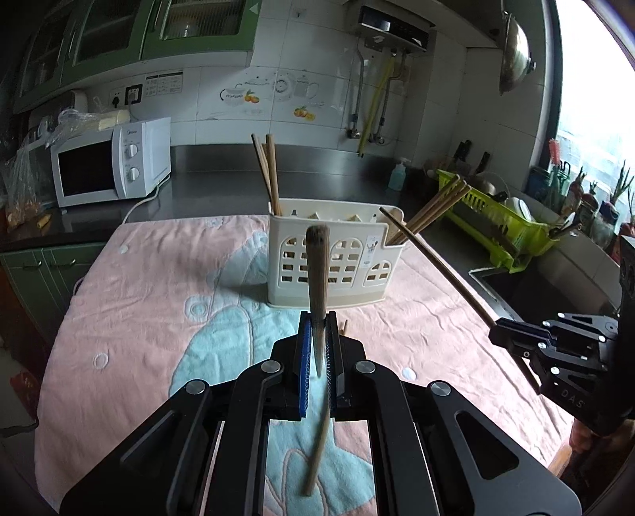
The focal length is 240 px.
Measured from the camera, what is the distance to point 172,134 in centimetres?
80.8

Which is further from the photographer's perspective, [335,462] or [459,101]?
[459,101]

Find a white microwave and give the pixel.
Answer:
[111, 162]

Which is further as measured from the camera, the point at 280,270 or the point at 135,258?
the point at 135,258

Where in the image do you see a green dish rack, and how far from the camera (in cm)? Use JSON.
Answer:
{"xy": [500, 222], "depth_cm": 57.9}

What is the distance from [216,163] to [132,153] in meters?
0.445

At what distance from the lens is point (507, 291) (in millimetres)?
510

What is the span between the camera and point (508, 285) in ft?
1.762

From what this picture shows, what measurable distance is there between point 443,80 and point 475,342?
1.162 m

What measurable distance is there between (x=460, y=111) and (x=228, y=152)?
1138mm

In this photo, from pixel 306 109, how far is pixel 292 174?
1.020 ft

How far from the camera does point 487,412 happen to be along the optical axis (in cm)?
22.1

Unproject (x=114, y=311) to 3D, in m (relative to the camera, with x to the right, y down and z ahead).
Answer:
(-0.306, 0.081, 0.261)

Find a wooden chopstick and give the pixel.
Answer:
(316,277)

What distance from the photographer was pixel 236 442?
46mm

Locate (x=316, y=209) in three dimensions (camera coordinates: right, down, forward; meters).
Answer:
(-0.005, -0.065, 0.335)

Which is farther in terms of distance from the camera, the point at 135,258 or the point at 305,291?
the point at 135,258

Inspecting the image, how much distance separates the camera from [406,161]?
103.0 centimetres

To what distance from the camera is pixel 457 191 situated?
0.850 feet

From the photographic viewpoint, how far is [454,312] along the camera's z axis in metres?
0.384
